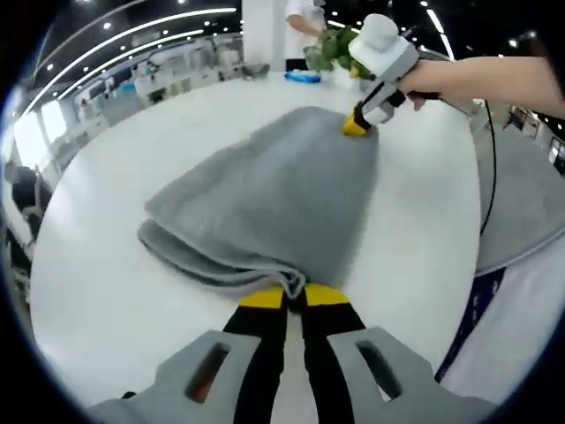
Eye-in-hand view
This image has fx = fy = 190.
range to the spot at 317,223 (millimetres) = 159
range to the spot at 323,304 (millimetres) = 83
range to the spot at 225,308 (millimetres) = 120
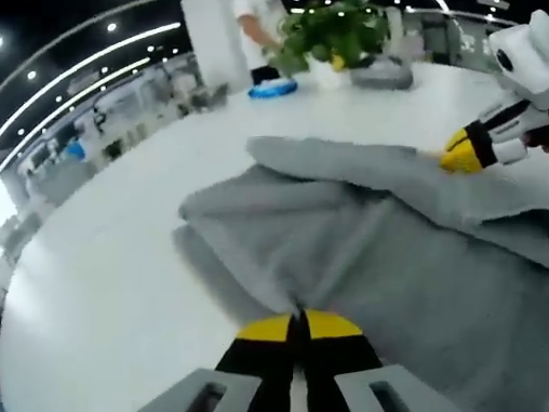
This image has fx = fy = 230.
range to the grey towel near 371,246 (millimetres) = 141
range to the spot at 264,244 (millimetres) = 163
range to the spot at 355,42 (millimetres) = 447
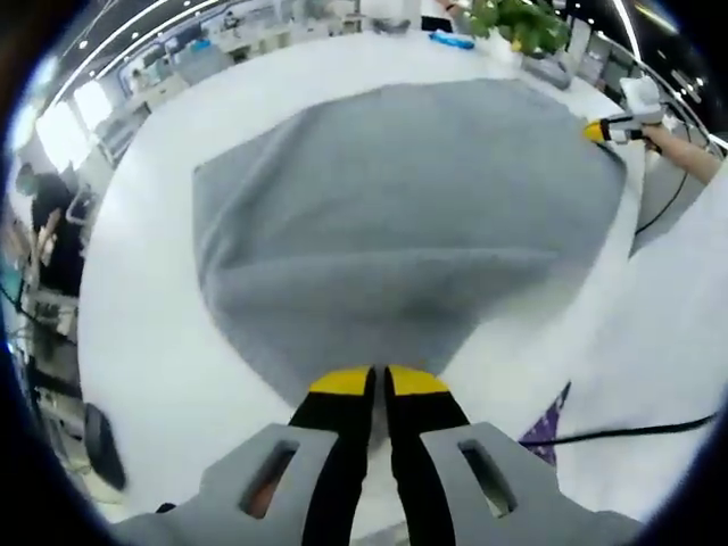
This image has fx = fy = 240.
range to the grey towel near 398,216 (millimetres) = 183
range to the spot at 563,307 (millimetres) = 141
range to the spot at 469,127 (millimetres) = 247
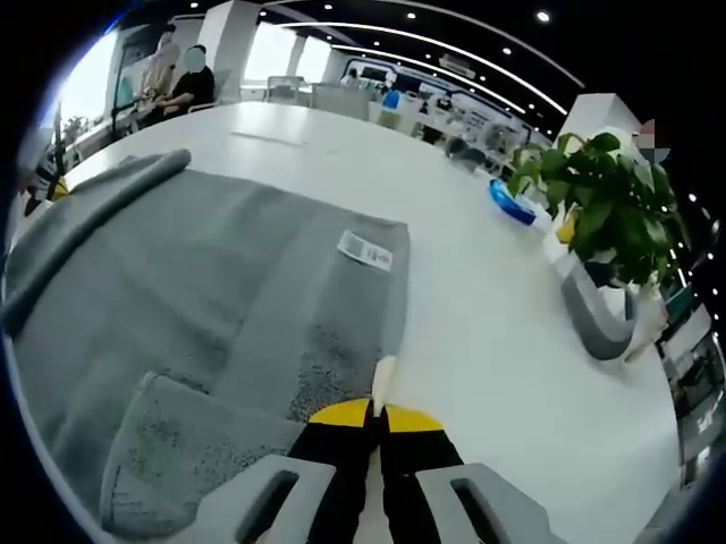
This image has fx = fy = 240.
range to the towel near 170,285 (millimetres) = 125
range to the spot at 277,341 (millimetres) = 126
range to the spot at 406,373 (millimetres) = 140
